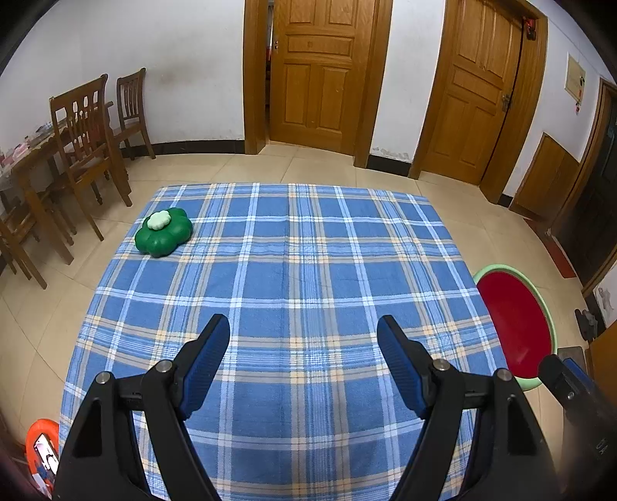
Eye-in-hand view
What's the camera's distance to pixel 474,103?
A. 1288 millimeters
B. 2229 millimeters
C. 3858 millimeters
A. 1288 millimeters
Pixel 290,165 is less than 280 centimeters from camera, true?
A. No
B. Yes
B. Yes
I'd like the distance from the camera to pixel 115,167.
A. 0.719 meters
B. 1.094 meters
B. 1.094 meters
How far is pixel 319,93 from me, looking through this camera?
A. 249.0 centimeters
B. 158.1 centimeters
B. 158.1 centimeters
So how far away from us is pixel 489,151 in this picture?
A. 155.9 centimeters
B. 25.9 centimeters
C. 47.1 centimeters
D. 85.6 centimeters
A. 155.9 centimeters
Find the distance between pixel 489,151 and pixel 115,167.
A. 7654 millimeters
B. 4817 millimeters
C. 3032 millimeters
C. 3032 millimeters
